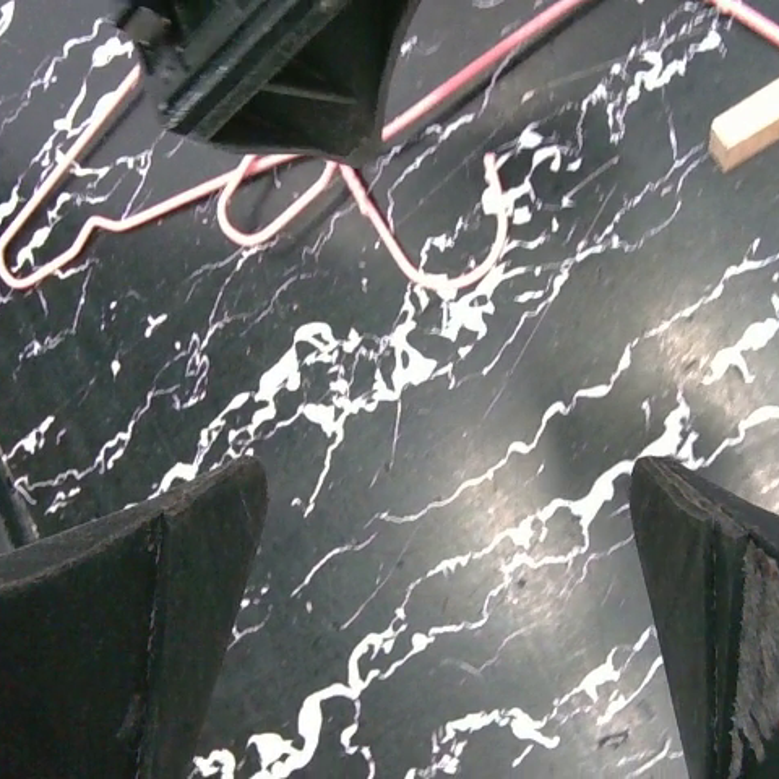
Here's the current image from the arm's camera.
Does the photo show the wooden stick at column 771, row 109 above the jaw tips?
Yes

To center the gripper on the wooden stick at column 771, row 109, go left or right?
Right

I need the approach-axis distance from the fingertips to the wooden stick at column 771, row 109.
Approx. 5.5 in

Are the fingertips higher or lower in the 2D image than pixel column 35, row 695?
Higher

